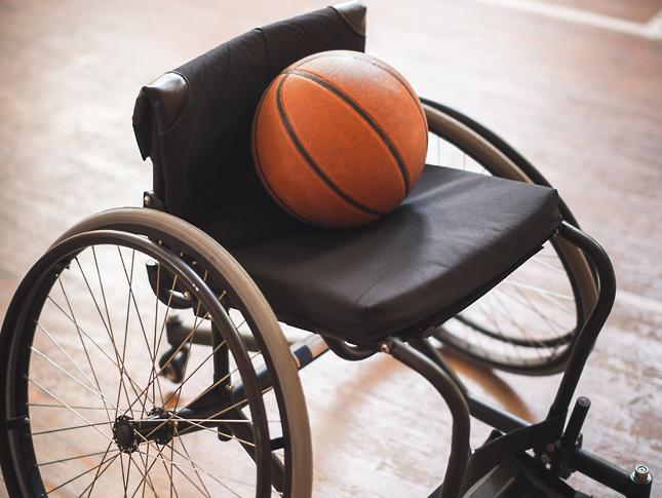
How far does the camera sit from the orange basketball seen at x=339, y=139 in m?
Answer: Approximately 1.69 metres
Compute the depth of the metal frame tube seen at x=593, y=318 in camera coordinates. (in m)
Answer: Approximately 1.78 metres
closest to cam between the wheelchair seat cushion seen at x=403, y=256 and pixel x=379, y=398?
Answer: The wheelchair seat cushion seen at x=403, y=256
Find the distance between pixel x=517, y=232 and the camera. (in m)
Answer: Approximately 1.70 metres
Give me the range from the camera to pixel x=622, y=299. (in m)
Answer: Approximately 2.42 metres
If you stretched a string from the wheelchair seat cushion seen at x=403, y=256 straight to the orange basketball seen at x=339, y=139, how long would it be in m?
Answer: Approximately 0.17 metres
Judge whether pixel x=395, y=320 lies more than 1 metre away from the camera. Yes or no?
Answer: Yes
